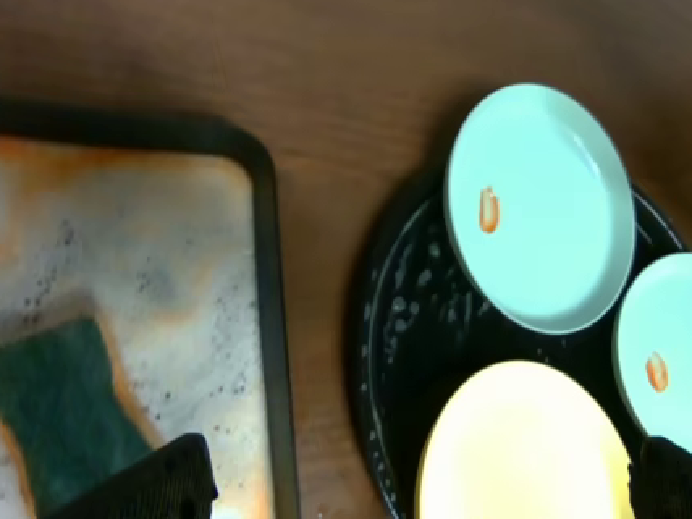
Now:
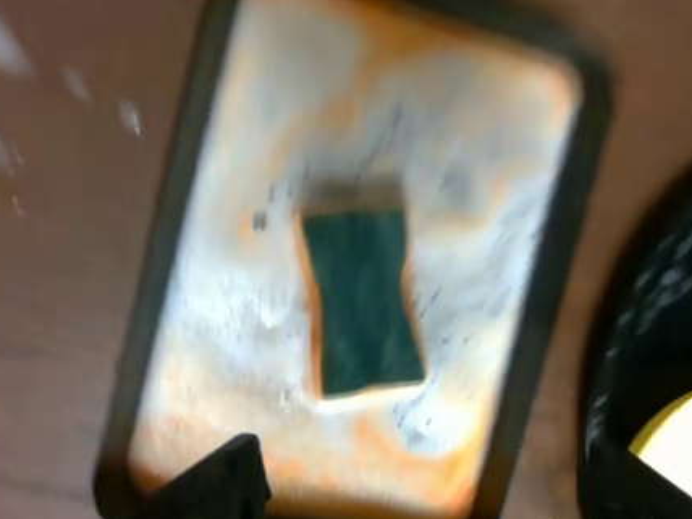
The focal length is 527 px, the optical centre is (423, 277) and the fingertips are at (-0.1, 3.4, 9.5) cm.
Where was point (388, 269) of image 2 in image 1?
[92, 380]
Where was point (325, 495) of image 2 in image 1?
out of view
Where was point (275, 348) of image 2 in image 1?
out of view
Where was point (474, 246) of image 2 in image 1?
[194, 334]
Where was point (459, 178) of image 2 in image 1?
[156, 275]
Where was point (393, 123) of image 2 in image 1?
[66, 243]
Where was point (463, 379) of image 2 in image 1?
[226, 469]
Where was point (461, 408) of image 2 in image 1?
[236, 499]
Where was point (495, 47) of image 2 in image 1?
[155, 151]
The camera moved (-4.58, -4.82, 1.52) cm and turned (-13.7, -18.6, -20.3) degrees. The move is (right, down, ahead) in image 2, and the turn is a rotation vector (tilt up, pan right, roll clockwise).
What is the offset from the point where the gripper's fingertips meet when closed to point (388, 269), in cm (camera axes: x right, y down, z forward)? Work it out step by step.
Match in image 1: (92, 380)
Lens distortion: small
With the camera's turn undone = (92, 380) rotated by (13.7, 18.6, 20.3) degrees = (301, 171)
Disparity in y = 171 − 269 = -98 px
Pixels from centre = 171 − 277 = -106 px
Depth = (focal length × move down − pixels from centre × move ahead) / disparity = (527 × (-4.82) − (-106) × 1.52) / (-98) = (-2540.14 − (-161.12)) / (-98) = -2379.02 / (-98) = 24.3 cm
Right of the camera = (x − centre x) × depth / focal length = (388 − 423) × 24.3 / 527 = -1.6 cm
Down from the camera = (y − centre y) × depth / focal length = (269 − 277) × 24.3 / 527 = -0.4 cm
Offset = (right, down, depth) − fingertips = (-1.6, -0.4, 24.3) − (-0.1, 3.4, 9.5) = (-1.5, -3.8, 14.8) cm
Would closing now pinch that exact spot? no
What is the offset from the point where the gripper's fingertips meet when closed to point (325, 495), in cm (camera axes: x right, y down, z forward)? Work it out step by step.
Match in image 1: out of view, so can't triangulate
Depth ≈ 27.2 cm
Right of the camera = (x − centre x) × depth / focal length = (325 − 423) × 27.2 / 527 = -5.1 cm
Down from the camera = (y − centre y) × depth / focal length = (495 − 277) × 27.2 / 527 = 11.3 cm
Offset = (right, down, depth) − fingertips = (-5.1, 11.3, 27.2) − (-0.1, 3.4, 9.5) = (-5.0, 7.9, 17.7) cm
Would closing now pinch that exact spot? no
